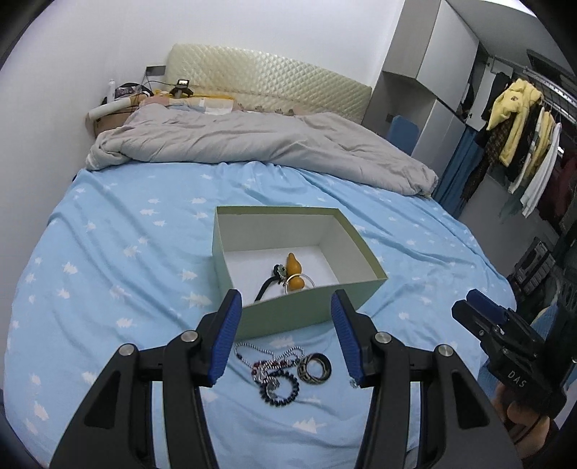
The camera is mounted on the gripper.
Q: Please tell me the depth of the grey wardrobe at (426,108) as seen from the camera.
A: I'd say 145.9 cm.
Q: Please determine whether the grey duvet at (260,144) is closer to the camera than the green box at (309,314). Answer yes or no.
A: no
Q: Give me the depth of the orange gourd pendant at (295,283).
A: Approximately 38.2 cm.
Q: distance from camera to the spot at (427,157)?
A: Approximately 176.8 cm.
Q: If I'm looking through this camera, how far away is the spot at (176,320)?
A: Depth: 27.7 cm.
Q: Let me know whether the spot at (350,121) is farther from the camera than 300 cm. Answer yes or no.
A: no
